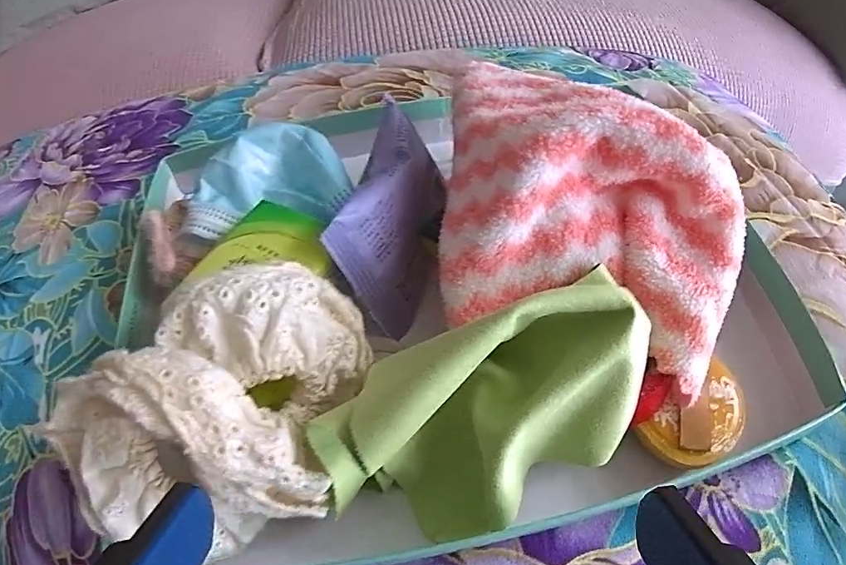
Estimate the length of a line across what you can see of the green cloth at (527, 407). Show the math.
Real size ≈ 10.5 cm
Edge pixels: (333, 490), (646, 357)
Size in the image = √((646 - 333)² + (490 - 357)²) = 340 px
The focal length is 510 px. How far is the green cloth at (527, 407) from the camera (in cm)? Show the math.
Depth = focal length · real size / size in the image = 510 · 10.5 / 340 = 15.8 cm
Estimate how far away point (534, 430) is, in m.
0.152
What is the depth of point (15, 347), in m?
0.225
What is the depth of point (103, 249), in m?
0.263
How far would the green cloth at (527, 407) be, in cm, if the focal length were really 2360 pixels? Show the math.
Depth = focal length · real size / size in the image = 2360 · 10.5 / 340 = 72.9 cm
